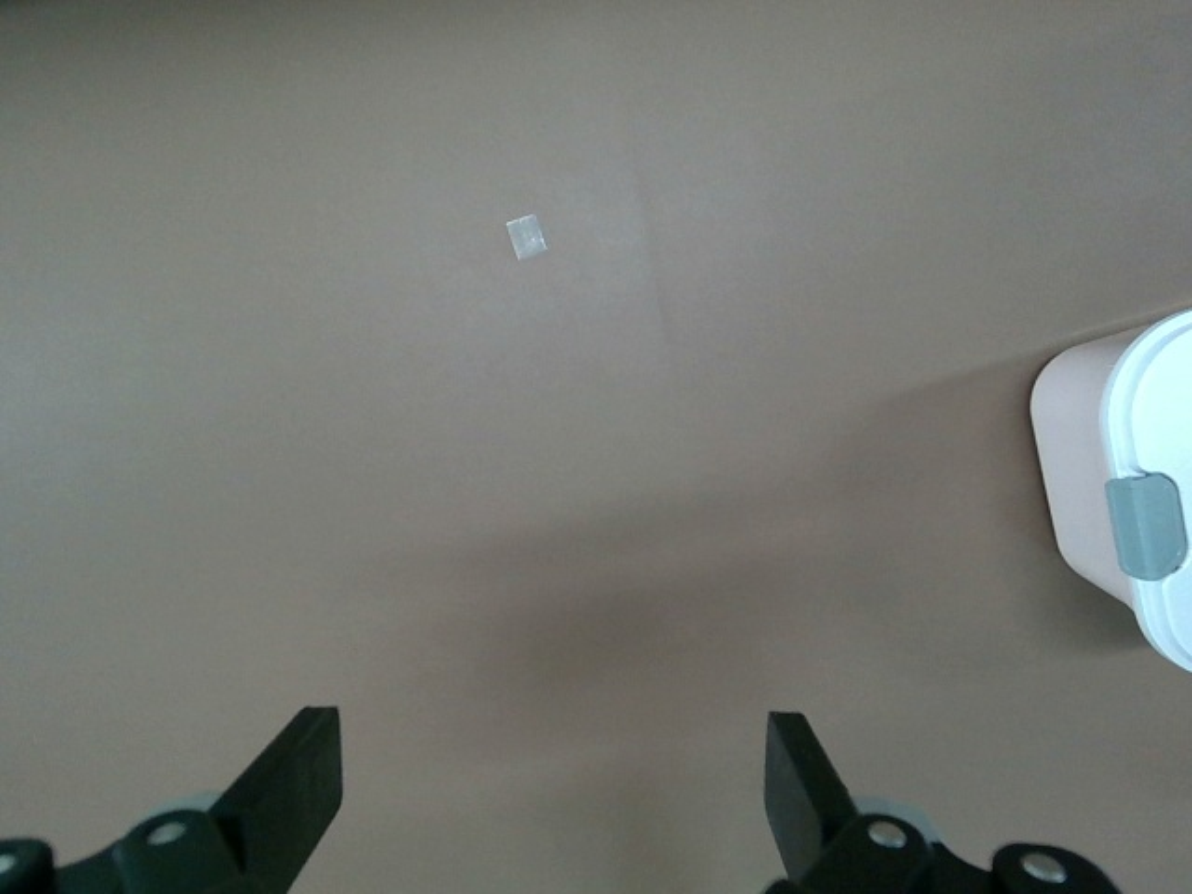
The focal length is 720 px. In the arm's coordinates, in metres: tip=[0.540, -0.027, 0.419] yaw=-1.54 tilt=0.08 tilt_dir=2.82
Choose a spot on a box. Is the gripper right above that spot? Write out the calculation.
Box: pixel (1127, 492)
Spot straight below the gripper: (604, 444)
Offset right in the image ≈ 0.322 m
Offset up in the image ≈ -0.012 m
Image right, in the arm's axes = (cos(yaw), sin(yaw)) = (cos(-1.54), sin(-1.54)) = (0.031, -1.000)
Image up, in the arm's axes = (-sin(yaw), cos(yaw)) = (1.000, 0.031)
Move = offset right * image right + offset up * image up = 0.322 * (0.031, -1.000) + (-0.012) * (1.000, 0.031) = (-0.002, -0.322) m
Target = tip + move = (0.540, -0.027) + (-0.002, -0.322) = (0.538, -0.349) m
Length of the move = sqrt((-0.002)^2 + (-0.322)^2) = 0.322 m
Lined up (within 0.02 m)? 0.322 >= 0.02, so no
